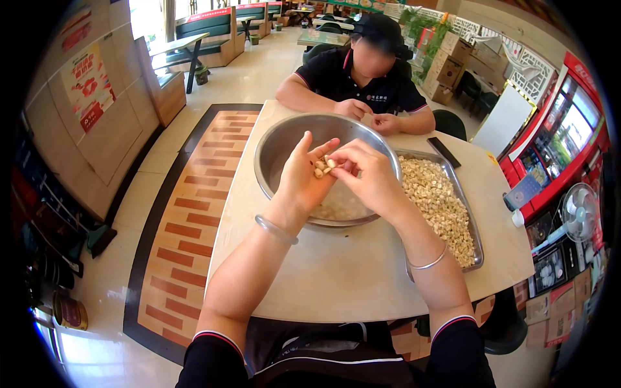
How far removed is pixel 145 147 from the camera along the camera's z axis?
1.405m

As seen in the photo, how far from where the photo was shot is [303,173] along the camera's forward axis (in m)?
0.275

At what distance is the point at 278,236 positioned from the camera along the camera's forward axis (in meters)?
0.259

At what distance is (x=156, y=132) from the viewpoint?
4.766ft

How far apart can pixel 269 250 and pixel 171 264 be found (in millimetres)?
1117

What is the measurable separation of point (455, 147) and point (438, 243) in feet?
2.136

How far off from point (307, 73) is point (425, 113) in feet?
1.545

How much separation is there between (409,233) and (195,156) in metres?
1.637

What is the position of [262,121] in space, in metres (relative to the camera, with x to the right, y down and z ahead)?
(-0.164, -0.245, 0.603)

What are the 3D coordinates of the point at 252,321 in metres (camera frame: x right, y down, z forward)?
(-0.185, 0.387, 0.507)

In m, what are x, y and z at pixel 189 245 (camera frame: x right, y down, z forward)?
(-0.768, 0.309, 1.036)

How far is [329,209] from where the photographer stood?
40.7 centimetres

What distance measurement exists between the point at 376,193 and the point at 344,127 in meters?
0.253

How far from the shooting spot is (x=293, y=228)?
26.6 cm

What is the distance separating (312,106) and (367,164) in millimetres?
429

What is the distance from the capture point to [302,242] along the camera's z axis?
0.404 metres

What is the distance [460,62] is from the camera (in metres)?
1.796

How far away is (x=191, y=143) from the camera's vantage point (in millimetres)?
2810
